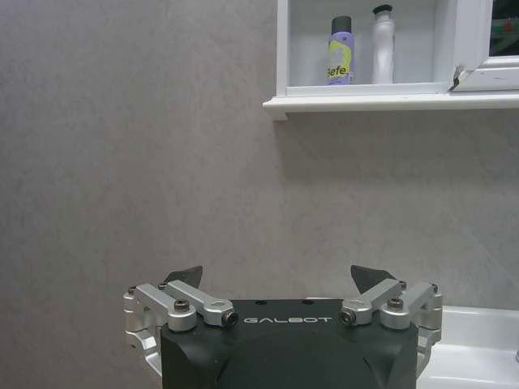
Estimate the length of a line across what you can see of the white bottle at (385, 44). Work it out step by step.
Physical size: about 3.3 cm
Edges: (374, 44), (394, 44)
Apparent size = 394 - 374 = 20 px
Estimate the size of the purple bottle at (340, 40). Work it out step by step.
Physical size: about 11.8 cm
Edges: (340, 16), (340, 84)
Apparent size = 84 - 16 = 68 px
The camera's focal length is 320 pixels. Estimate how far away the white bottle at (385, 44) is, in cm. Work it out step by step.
Distance = focal length * physical size / apparent size = 320 * 3.3 / 20 = 52.8 cm
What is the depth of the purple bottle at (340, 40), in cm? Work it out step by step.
Distance = focal length * physical size / apparent size = 320 * 11.8 / 68 = 55.5 cm
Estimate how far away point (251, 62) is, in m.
0.648
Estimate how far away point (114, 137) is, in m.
0.713
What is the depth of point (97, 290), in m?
0.753
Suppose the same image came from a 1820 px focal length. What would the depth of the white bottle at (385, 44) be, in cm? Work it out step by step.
Distance = focal length * physical size / apparent size = 1820 * 3.3 / 20 = 300.3 cm
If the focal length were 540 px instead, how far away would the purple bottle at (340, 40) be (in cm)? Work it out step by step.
Distance = focal length * physical size / apparent size = 540 * 11.8 / 68 = 93.7 cm
